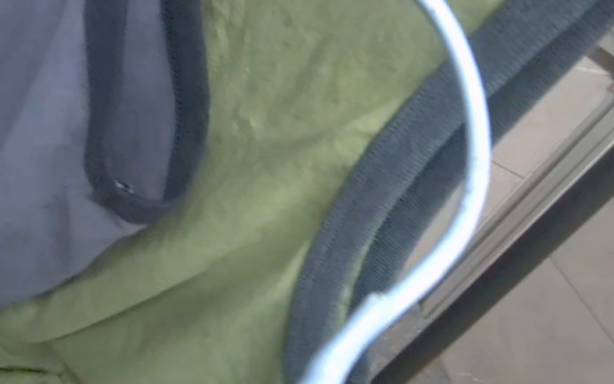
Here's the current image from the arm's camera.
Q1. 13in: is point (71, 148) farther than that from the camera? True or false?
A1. false

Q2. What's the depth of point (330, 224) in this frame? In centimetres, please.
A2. 18cm or so.

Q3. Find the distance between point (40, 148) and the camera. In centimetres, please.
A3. It's roughly 18cm from the lens.

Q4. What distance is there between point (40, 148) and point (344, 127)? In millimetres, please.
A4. They're about 108mm apart.

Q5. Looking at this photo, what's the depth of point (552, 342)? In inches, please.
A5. 28in or so.

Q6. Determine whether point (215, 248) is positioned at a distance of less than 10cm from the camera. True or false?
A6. false

